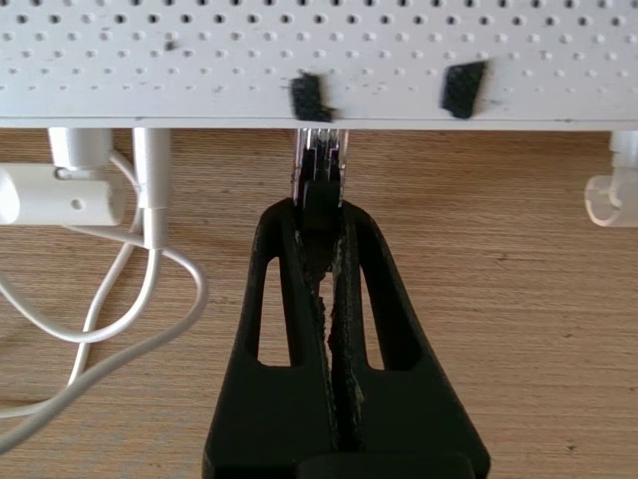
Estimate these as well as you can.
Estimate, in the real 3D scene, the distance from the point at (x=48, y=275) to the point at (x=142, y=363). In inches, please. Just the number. 1.9
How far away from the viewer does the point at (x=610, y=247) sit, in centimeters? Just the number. 18.7
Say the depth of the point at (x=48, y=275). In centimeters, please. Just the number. 16.5
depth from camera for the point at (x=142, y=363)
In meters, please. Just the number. 0.180
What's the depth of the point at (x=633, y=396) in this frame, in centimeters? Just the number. 20.5
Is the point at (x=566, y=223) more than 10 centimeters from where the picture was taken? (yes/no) yes
